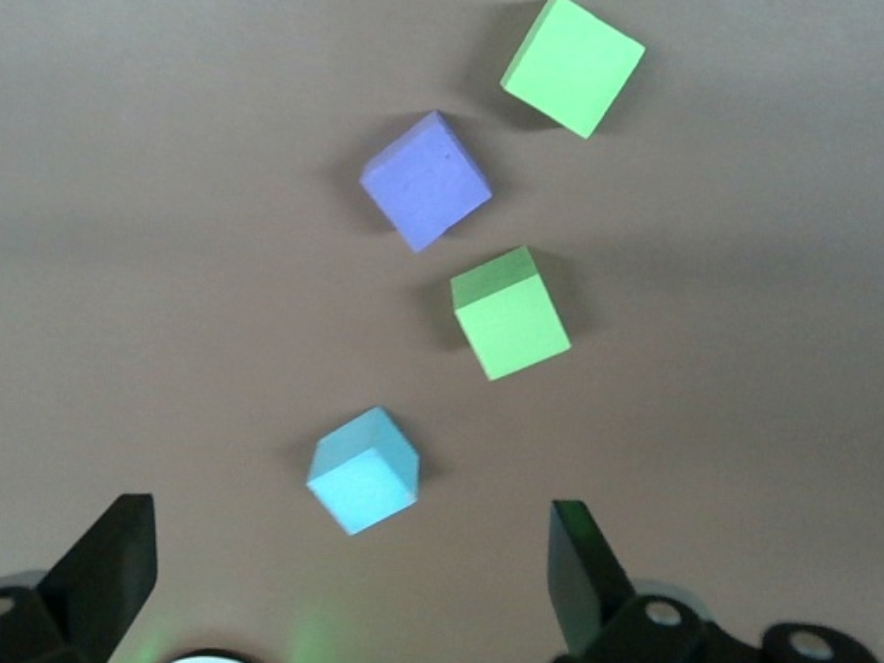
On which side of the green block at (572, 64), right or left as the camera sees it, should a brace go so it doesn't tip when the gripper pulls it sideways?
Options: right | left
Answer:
left
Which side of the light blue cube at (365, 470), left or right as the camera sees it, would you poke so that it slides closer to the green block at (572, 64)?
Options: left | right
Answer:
left
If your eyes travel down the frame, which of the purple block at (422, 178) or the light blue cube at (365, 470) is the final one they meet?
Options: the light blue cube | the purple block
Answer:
the light blue cube
